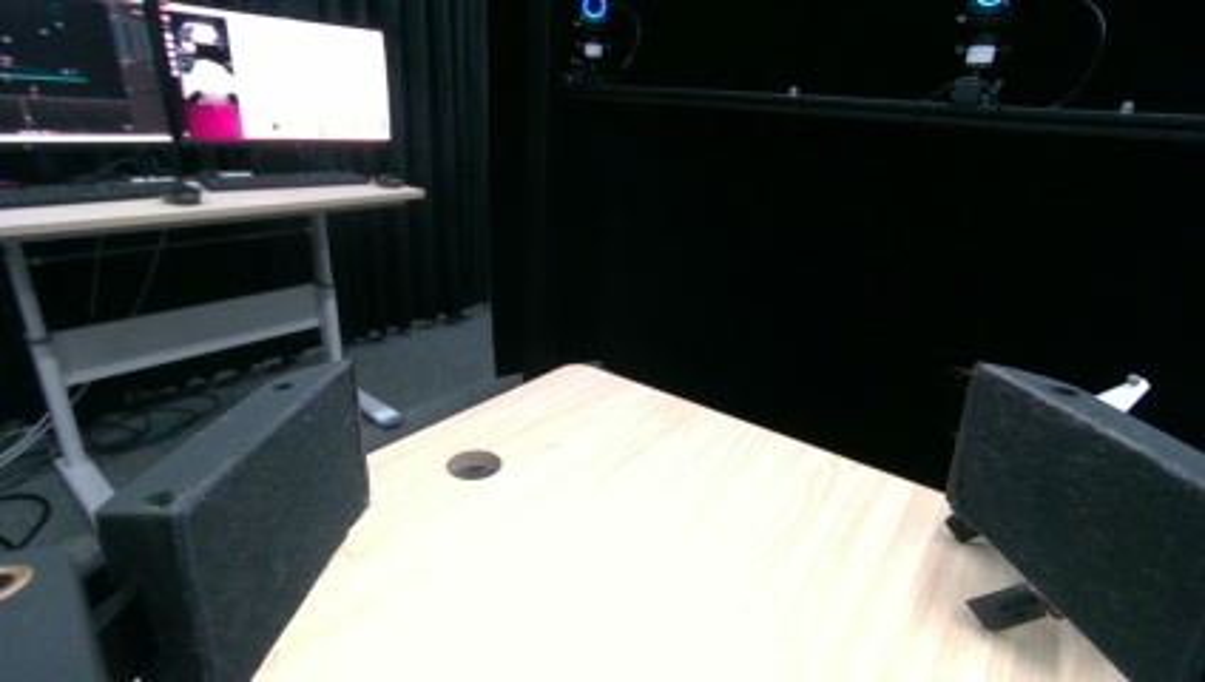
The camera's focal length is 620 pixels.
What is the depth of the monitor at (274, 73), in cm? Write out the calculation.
True span ≈ 60.0 cm
Endpoints: (169, 73), (385, 73)
Span in pixels = 385 - 169 = 216 px
Depth = focal length · true span / span in pixels = 620 · 60.0 / 216 = 172.2 cm
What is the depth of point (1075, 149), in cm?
102.3
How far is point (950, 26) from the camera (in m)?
1.100
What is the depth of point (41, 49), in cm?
142.6
